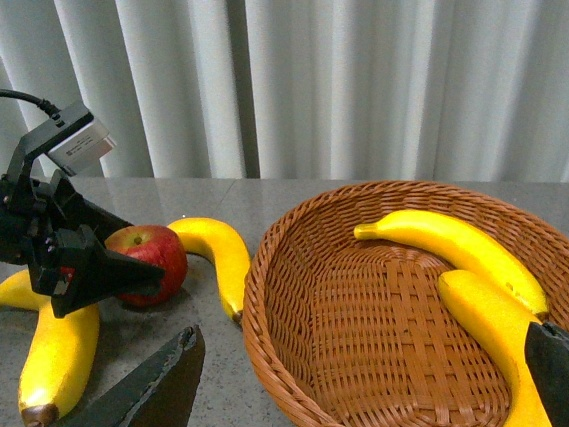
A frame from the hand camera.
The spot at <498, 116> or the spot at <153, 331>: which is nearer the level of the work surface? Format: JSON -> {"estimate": "spot at <153, 331>"}
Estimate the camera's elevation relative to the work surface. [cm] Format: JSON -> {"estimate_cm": 22.9}
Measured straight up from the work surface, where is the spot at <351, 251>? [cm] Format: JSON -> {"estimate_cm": 1.6}
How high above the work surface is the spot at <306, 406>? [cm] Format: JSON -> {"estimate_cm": 6.7}
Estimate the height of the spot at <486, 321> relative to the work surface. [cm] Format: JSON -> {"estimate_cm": 4.4}
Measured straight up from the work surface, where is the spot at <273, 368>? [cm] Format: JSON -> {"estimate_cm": 6.8}
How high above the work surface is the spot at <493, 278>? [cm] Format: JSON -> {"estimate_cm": 4.2}
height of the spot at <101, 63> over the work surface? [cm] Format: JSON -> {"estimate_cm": 17.1}
